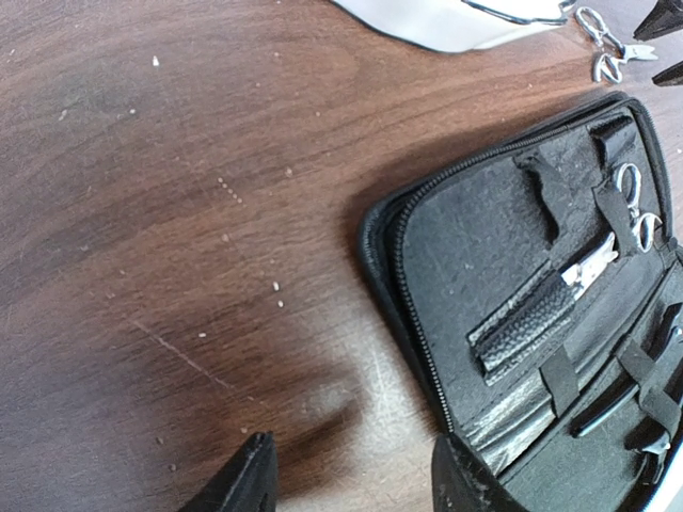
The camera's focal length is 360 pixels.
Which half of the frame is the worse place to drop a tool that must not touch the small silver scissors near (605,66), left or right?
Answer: right
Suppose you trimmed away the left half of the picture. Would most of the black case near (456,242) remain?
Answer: yes
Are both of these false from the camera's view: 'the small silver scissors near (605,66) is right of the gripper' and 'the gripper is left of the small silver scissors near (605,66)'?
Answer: no
